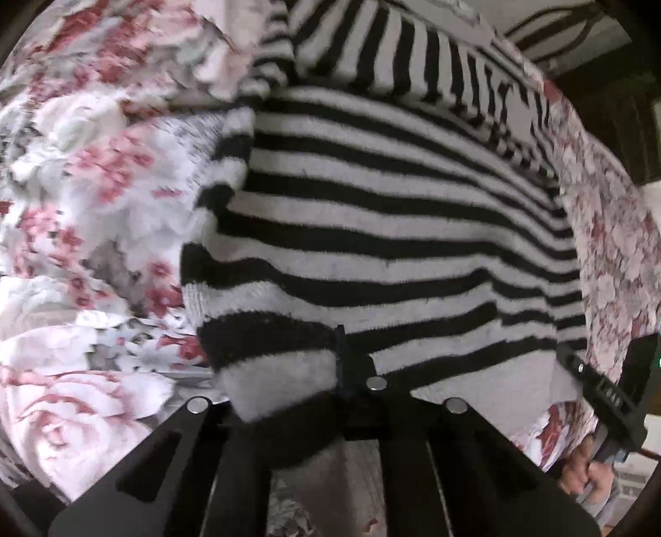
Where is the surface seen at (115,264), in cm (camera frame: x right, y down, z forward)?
(-10.9, -0.2, 9.7)

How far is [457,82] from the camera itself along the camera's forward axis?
180 millimetres

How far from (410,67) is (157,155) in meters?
0.20

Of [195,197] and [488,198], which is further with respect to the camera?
[488,198]

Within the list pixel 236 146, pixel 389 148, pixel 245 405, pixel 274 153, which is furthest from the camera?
pixel 389 148

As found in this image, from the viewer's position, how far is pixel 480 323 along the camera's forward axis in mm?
163

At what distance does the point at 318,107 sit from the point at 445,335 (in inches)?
6.61

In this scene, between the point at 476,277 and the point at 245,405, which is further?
the point at 476,277

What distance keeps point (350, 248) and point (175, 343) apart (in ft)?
0.35

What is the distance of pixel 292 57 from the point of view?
125 mm

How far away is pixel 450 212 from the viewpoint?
173mm

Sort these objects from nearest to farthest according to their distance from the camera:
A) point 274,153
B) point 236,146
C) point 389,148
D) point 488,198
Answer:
point 236,146, point 274,153, point 389,148, point 488,198

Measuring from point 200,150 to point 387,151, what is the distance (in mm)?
117

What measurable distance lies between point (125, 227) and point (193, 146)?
2.23 inches

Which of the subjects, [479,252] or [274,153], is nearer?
[274,153]

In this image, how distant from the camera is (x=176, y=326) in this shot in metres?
0.12

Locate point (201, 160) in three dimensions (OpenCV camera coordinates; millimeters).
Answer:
(-68, -58, 116)

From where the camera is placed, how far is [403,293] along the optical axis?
0.493 ft

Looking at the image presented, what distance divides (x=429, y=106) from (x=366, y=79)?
6.3 centimetres

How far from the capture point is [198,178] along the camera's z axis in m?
0.11

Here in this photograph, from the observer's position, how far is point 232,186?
0.341 ft

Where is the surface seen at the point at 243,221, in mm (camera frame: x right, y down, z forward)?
(-42, -23, 117)

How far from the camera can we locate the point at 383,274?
0.15 metres
